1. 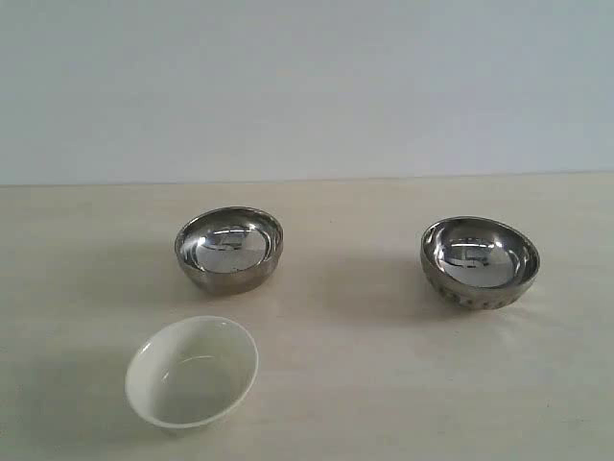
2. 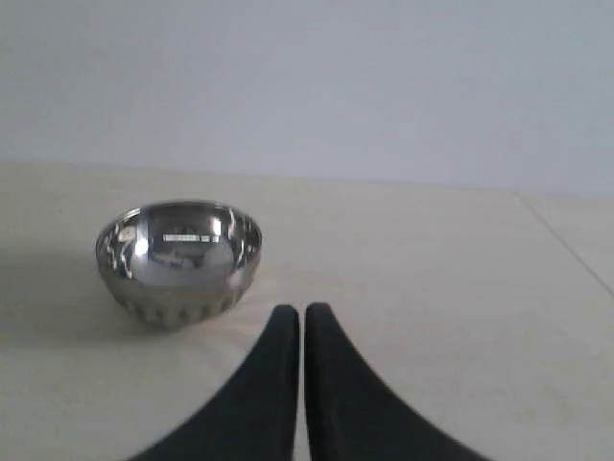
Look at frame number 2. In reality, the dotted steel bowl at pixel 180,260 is 4.8 inches wide.
